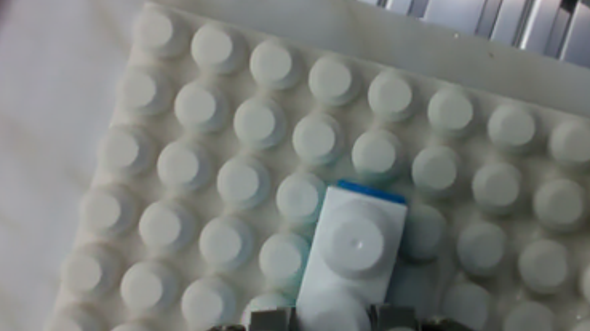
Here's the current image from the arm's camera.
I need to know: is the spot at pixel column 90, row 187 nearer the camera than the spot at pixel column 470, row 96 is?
nope
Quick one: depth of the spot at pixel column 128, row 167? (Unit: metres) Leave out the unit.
0.377
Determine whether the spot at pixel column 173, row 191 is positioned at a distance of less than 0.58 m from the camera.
yep
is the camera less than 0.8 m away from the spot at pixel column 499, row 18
yep
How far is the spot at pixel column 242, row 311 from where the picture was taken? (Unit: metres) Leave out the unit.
0.376
